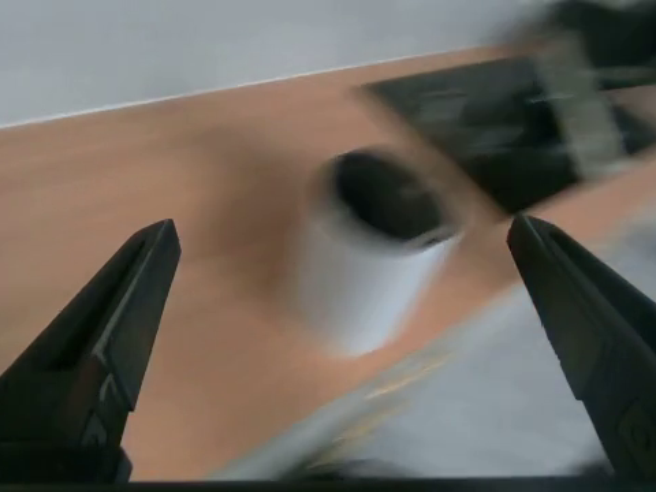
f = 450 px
Q1. What is the direct line distance between point (85, 148) and point (116, 159) (inches)? Number only.
A1. 2.0

Q2. What is the direct line distance between point (126, 215) and point (369, 115) (inches)? Number only.
A2. 20.6

Q3. What is the direct line distance between point (41, 67) and point (52, 178) (inches)? Number only.
A3. 6.7

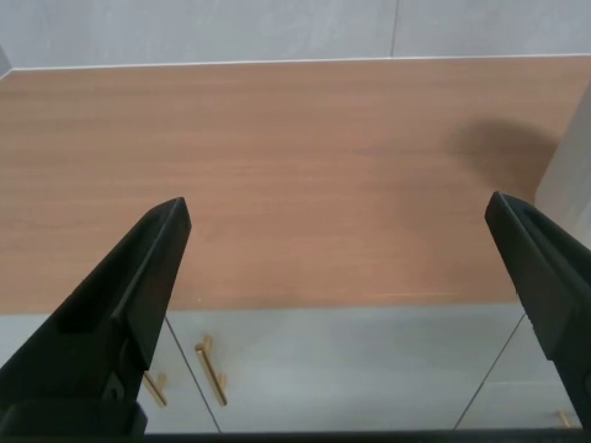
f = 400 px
Q4. What is the direct line distance between point (243, 361) and point (304, 356) (inches)? Number only.
A4. 3.0

Q5. What is the direct line distance between point (489, 118) and point (28, 268) (inches)? Number only.
A5. 26.7

Q6. What is the direct line distance between point (99, 107) and point (309, 167) (inches)? Number only.
A6. 16.0

